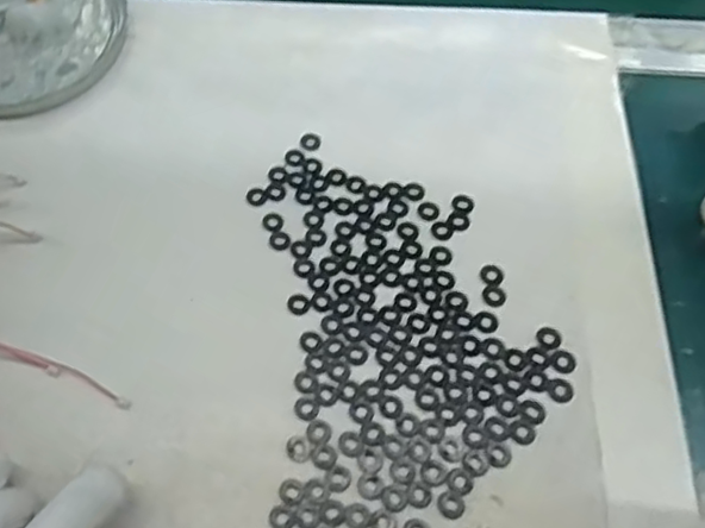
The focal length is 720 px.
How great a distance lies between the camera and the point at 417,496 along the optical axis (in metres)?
0.306

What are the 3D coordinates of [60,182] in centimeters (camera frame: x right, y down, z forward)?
(-15.4, -4.3, 36.0)

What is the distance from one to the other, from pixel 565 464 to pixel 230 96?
0.245 m

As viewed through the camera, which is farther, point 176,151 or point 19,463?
point 176,151

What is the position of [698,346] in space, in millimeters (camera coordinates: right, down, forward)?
(149, 35, 349)

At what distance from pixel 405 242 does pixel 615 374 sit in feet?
0.350

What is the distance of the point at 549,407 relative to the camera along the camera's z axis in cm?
32.8

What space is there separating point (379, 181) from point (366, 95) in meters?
0.062

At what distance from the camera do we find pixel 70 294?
1.095 ft

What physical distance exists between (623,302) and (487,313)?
6.1cm

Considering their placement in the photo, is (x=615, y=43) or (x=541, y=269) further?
(x=615, y=43)

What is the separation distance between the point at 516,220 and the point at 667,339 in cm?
8.3

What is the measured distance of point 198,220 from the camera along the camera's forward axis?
35.6 cm

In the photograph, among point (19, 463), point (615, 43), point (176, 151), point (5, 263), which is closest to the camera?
point (19, 463)

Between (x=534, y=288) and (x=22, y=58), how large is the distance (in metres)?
0.309

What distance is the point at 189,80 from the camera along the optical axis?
397 millimetres

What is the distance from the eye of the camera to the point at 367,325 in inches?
13.29

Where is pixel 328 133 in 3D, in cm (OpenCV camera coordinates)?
(-1.4, -7.1, 39.0)

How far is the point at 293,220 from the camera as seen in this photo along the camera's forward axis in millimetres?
359

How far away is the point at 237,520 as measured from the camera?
294 millimetres

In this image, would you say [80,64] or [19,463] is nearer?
[19,463]

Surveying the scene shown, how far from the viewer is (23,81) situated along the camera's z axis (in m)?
0.386

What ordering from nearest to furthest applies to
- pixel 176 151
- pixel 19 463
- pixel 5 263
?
pixel 19 463 < pixel 5 263 < pixel 176 151
